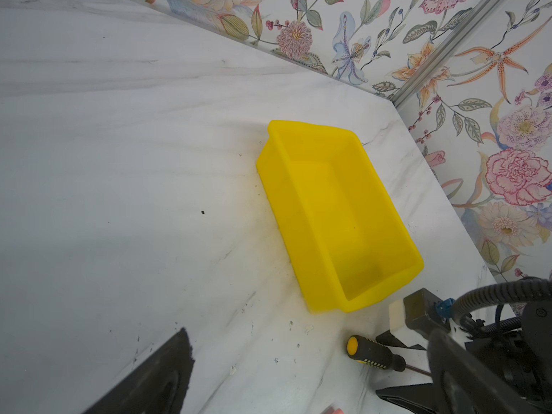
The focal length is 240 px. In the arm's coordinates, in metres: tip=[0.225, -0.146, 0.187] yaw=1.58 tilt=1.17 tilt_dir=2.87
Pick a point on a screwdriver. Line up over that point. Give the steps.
Screwdriver: pixel (369, 352)
Spot straight below the gripper: (209, 371)
Gap right in the picture ≈ 0.175 m
Gap up in the picture ≈ 0.020 m
Picture right, in the arm's axes = (cos(yaw), sin(yaw)) = (cos(1.58), sin(1.58)) = (-0.009, 1.000)
Picture up, in the arm's axes = (-sin(yaw), cos(yaw)) = (-1.000, -0.009)
Move = gap right × picture right + gap up × picture up = 0.175 × (-0.009, 1.000) + 0.020 × (-1.000, -0.009) = (-0.022, 0.175) m
Target = tip + move = (0.225, -0.146) + (-0.022, 0.175) = (0.203, 0.029) m
Length of the move = √((-0.022)² + 0.175²) = 0.176 m
Lined up before the move (within 0.02 m)? 0.176 ≥ 0.02, so no
